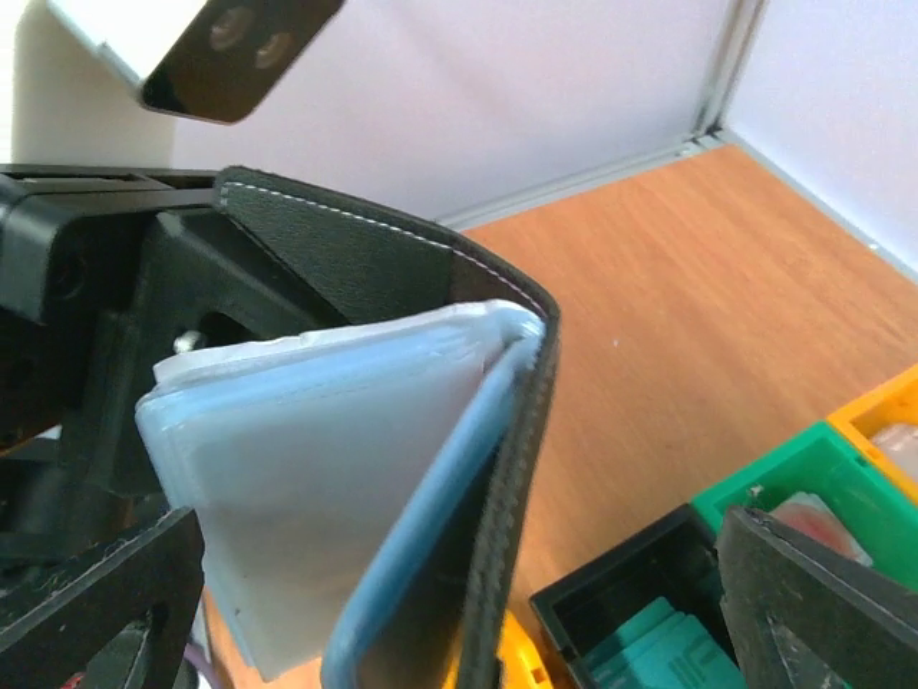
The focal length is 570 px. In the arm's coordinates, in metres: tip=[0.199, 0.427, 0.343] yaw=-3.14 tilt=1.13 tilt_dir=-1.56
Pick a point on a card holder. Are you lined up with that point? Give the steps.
Card holder: pixel (431, 330)
Going straight down, the gripper lands at: (458, 540)
Offset right in the picture ≈ -0.004 m
Offset up in the picture ≈ 0.027 m
Picture right, in the arm's axes = (cos(yaw), sin(yaw)) = (cos(-3.14), sin(-3.14)) = (-1.000, -0.002)
Picture up, in the arm's axes = (-sin(yaw), cos(yaw)) = (0.002, -1.000)
Move = offset right × picture right + offset up × picture up = -0.004 × (-1.000, -0.002) + 0.027 × (0.002, -1.000) = (0.004, -0.027) m
Goal = tip + move = (0.199, 0.427) + (0.004, -0.027) = (0.203, 0.400) m
Distance to move = √(0.004² + (-0.027)²) = 0.027 m
Lined up (within 0.02 m)? 0.027 ≥ 0.02, so no
